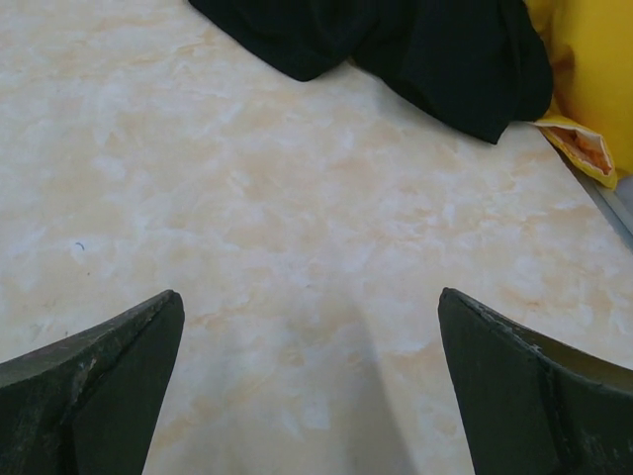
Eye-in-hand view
Input: Distance between the surface at (x=96, y=178) and the surface at (x=518, y=202) please
Options: 14.3 centimeters | 26.2 centimeters
Output: 26.2 centimeters
Input: What's the straight distance from the surface at (x=538, y=378) over to the surface at (x=71, y=39)?
Options: 79.6 centimeters | 164.2 centimeters | 38.6 centimeters
Output: 38.6 centimeters
Input: What distance separates the surface at (x=242, y=282) from the surface at (x=406, y=427)?
Options: 5.9 centimeters | 10.6 centimeters
Output: 10.6 centimeters
